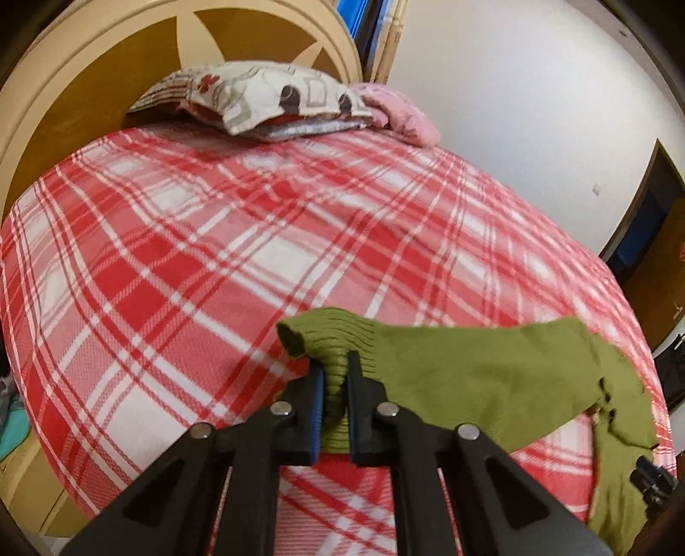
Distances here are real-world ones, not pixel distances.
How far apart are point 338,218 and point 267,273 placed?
0.113m

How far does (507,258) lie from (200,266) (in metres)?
0.423

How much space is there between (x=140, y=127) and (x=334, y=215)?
1.719 ft

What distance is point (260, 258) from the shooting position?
20.1 cm

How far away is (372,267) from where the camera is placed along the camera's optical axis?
0.231 m

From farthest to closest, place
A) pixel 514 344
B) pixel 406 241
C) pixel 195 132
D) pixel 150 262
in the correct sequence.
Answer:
pixel 195 132 > pixel 406 241 > pixel 514 344 > pixel 150 262

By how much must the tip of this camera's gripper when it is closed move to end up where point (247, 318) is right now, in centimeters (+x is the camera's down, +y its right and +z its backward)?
(-1.7, -5.6, -3.3)

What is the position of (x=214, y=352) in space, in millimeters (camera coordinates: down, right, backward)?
(37, -72, -143)

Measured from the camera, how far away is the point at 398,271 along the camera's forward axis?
237mm

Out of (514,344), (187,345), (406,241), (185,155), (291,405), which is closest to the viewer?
(291,405)

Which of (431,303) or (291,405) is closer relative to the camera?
(291,405)

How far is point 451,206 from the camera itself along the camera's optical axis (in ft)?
1.415

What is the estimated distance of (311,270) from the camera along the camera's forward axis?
206mm

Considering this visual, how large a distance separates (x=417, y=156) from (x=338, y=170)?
0.402 metres

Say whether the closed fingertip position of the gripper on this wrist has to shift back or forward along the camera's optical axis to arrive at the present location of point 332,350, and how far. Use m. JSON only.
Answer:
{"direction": "back", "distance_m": 0.029}

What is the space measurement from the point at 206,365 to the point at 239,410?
1.33 inches

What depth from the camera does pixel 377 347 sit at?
0.164 meters

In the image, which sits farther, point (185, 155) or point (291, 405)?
point (185, 155)

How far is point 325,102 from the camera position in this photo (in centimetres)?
47.5

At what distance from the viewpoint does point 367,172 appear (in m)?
0.427

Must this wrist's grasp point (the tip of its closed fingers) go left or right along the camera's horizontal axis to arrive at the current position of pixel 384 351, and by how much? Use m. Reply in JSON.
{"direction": "right", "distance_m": 0.032}

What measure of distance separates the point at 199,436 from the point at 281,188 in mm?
277

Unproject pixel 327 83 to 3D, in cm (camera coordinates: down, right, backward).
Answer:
(-48.2, -1.6, -46.5)

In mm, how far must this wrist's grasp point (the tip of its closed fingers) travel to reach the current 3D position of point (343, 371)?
32

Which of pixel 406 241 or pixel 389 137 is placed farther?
pixel 389 137

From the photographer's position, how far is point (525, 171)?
1.498 m

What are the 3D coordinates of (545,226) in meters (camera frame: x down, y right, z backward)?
(-0.251, 0.808, -0.737)
